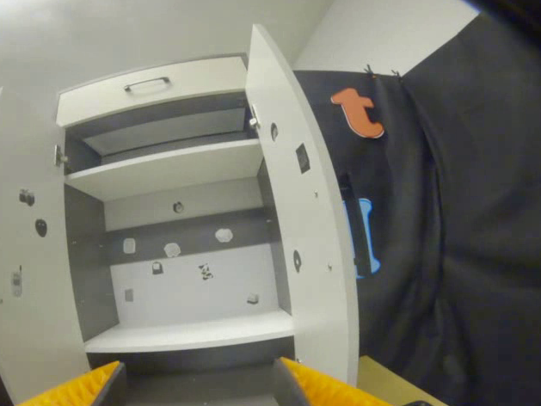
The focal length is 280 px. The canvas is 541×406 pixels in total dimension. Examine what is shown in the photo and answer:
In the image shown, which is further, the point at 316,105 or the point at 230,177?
the point at 316,105

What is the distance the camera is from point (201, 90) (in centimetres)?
61.2

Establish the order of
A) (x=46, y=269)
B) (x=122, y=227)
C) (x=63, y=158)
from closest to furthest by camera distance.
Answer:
1. (x=46, y=269)
2. (x=63, y=158)
3. (x=122, y=227)

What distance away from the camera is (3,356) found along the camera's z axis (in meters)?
0.173

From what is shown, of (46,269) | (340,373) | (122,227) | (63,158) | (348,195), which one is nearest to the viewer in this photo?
(340,373)

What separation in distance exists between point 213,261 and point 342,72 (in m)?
1.128

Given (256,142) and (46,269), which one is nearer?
(46,269)

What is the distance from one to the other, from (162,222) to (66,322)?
0.471 meters

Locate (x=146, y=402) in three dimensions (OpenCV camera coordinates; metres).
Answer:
(-0.273, 0.549, 0.455)

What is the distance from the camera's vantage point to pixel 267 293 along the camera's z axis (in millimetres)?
791

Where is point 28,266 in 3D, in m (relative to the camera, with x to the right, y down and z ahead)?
(-0.389, 0.102, 0.310)

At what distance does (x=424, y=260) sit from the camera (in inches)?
37.52

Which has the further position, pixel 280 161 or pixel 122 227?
pixel 122 227

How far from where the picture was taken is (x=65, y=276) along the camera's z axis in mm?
430

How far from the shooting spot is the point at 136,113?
1.966 feet

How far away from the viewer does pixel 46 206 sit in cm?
40.9

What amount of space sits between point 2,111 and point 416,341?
149.2 cm

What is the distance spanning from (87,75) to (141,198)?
1915 mm

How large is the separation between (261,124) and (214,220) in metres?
0.396

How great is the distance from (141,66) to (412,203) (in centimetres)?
104.3

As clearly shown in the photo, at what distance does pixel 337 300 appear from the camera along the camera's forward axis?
0.299 m

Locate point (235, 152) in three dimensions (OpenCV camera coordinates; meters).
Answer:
(-0.076, -0.133, 0.628)

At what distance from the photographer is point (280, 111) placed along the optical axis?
0.415m
